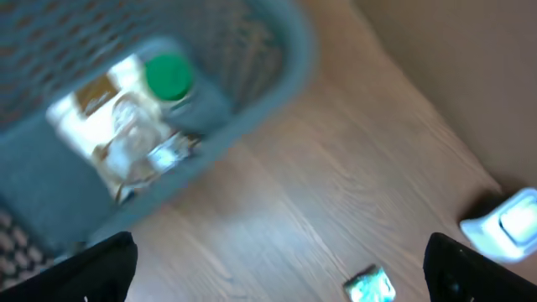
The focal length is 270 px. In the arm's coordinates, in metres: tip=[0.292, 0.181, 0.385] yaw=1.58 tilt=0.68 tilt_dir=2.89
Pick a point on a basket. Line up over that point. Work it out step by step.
Basket: at (277, 59)
Spot straight below the gripper: (222, 215)
Offset right in the picture ≈ 0.037 m
Offset up in the picture ≈ 0.160 m
Picture right, in the arm's axes = (cos(yaw), sin(yaw)) = (cos(1.58), sin(1.58)) = (-0.009, 1.000)
Picture up, in the arm's axes = (-sin(yaw), cos(yaw)) = (-1.000, -0.009)
Move = offset right · picture right + offset up · picture up = 0.037 · (-0.009, 1.000) + 0.160 · (-1.000, -0.009) = (-0.160, 0.036) m
New position = tip + move = (0.292, 0.181) + (-0.160, 0.036) = (0.132, 0.217) m
Length of the move = √((-0.160)² + 0.036²) = 0.164 m
Lined up before moving (within 0.02 m)? 0.164 ≥ 0.02, so no
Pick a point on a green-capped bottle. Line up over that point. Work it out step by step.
Green-capped bottle: at (169, 78)
Spot straight below the gripper: (222, 215)
Offset right in the picture ≈ -0.087 m
Offset up in the picture ≈ 0.191 m
Picture right, in the arm's axes = (cos(yaw), sin(yaw)) = (cos(1.58), sin(1.58)) = (-0.009, 1.000)
Picture up, in the arm's axes = (-sin(yaw), cos(yaw)) = (-1.000, -0.009)
Move = offset right · picture right + offset up · picture up = -0.087 · (-0.009, 1.000) + 0.191 · (-1.000, -0.009) = (-0.190, -0.089) m
New position = tip + move = (0.292, 0.181) + (-0.190, -0.089) = (0.102, 0.092) m
Length of the move = √((-0.190)² + (-0.089)²) = 0.210 m
Lined up before moving (within 0.02 m)? 0.210 ≥ 0.02, so no
